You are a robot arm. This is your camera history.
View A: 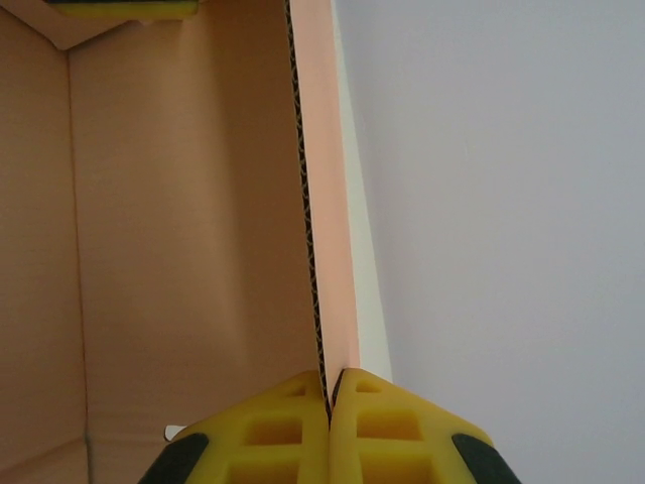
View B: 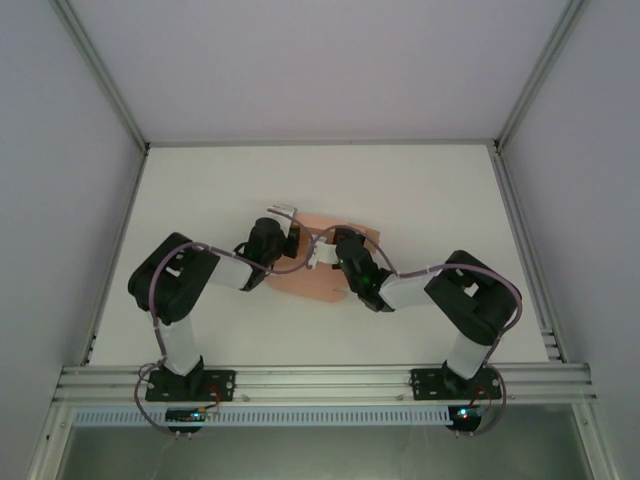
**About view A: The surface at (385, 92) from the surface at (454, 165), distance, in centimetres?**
about 11.5 centimeters

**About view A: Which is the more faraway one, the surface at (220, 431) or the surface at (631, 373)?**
the surface at (631, 373)

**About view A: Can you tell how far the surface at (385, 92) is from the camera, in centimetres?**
about 45.2 centimeters

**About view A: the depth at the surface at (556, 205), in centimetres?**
about 41.4 centimeters

